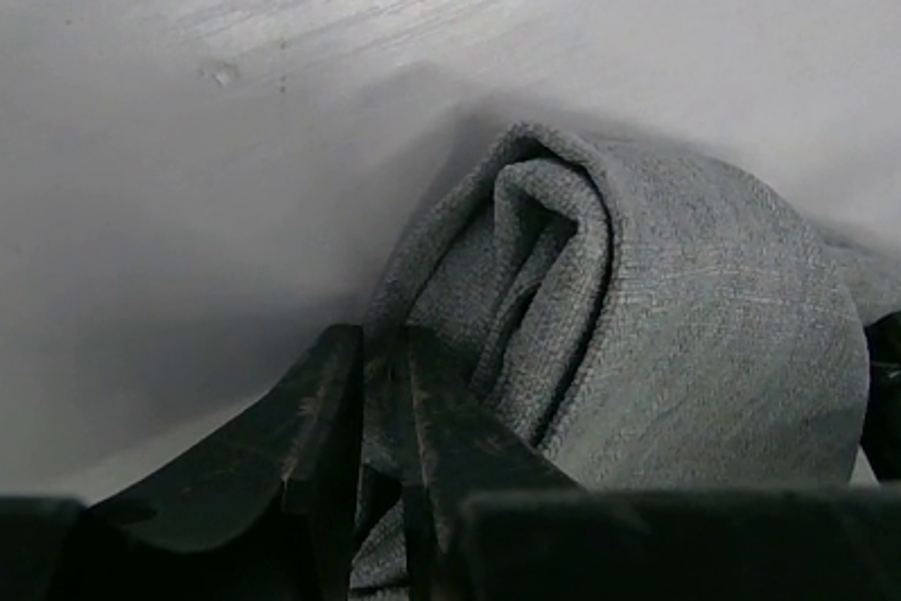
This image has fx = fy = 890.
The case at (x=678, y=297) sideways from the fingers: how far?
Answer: Right by 47 millimetres
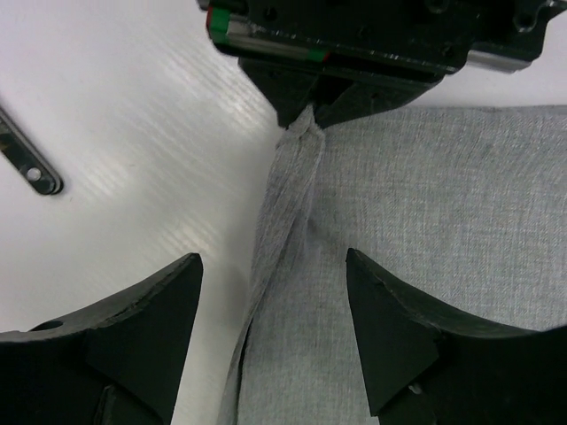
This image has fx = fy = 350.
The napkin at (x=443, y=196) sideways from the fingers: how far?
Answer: Right by 88 millimetres
